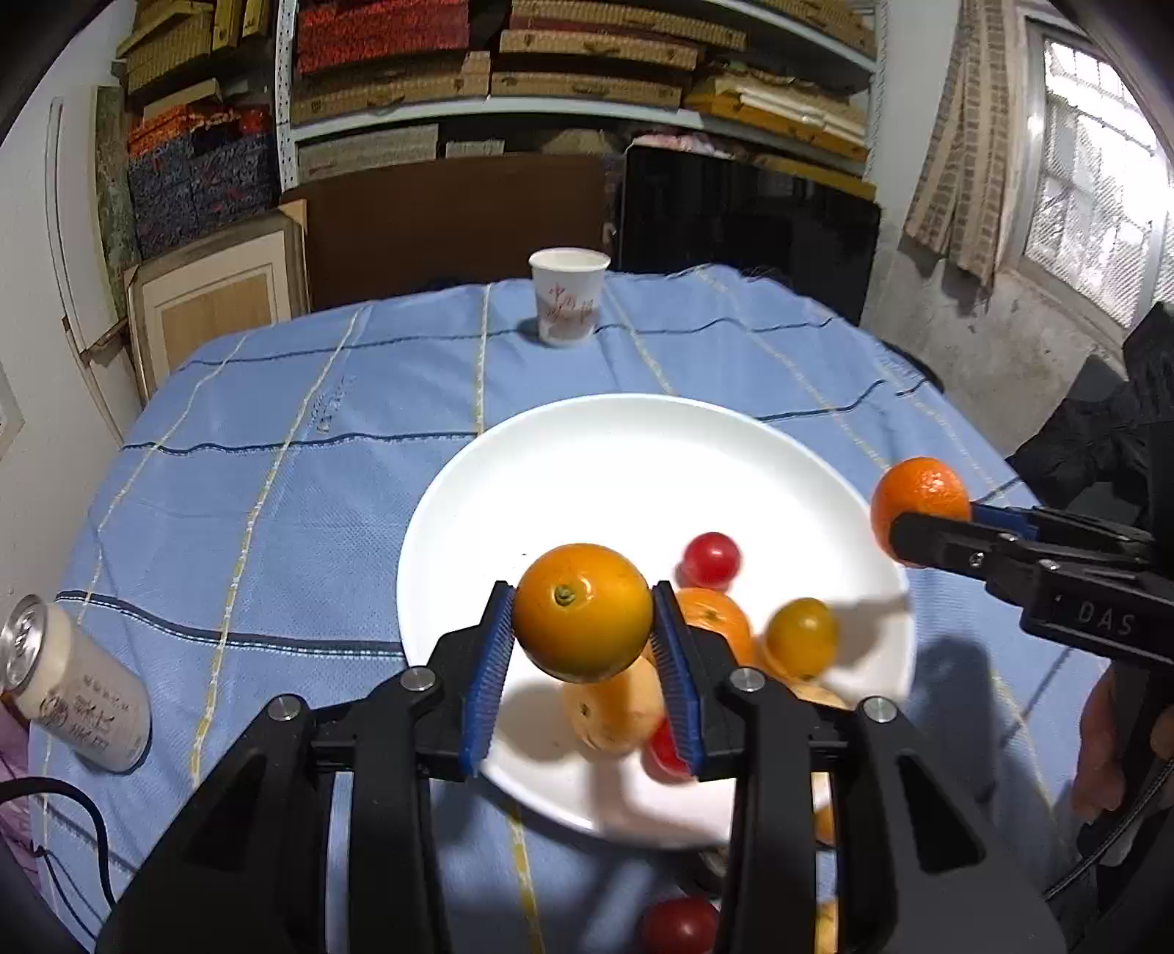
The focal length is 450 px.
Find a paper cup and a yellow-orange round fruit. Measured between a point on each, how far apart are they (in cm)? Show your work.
Paper cup: pixel (569, 276), depth ~ 36.1 cm
Yellow-orange round fruit: pixel (580, 601), depth ~ 9.9 cm
Gap across the image ~ 20.6 cm
Depth gap = 36.1 - 9.9 = 26.2 cm
Total distance = sqrt(gap across the image**2 + depth gap**2) = sqrt(20.6**2 + 26.2**2) = 33.3 cm
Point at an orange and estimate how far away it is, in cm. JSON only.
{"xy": [919, 485], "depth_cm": 13.5}
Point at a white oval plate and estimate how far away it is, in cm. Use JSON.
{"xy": [633, 475], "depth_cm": 27.5}
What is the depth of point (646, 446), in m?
0.284
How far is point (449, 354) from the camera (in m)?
0.397
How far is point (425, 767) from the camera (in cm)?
6.1
